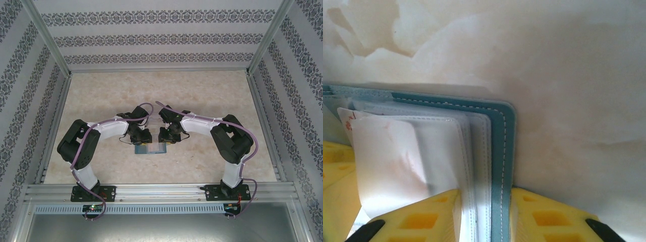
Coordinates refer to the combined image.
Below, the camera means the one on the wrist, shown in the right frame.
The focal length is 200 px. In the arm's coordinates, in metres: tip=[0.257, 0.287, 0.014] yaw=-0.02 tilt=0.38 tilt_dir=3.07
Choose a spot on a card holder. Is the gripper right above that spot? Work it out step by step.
Card holder: at (499, 131)
Where the gripper would land: (485, 198)
Offset right in the image ≈ 0.005 m
Offset up in the image ≈ 0.035 m
Image right, in the arm's axes = (cos(yaw), sin(yaw)) = (cos(-0.02), sin(-0.02)) = (1.000, -0.020)
Image up, in the arm's axes = (-sin(yaw), cos(yaw)) = (0.020, 1.000)
Move = offset right · image right + offset up · image up = 0.005 · (1.000, -0.020) + 0.035 · (0.020, 1.000) = (0.006, 0.035) m
Target = tip + move = (0.257, 0.287) + (0.006, 0.035) = (0.263, 0.322) m
Distance to move = √(0.006² + 0.035²) = 0.036 m
Lined up (within 0.02 m)? 0.036 ≥ 0.02, so no
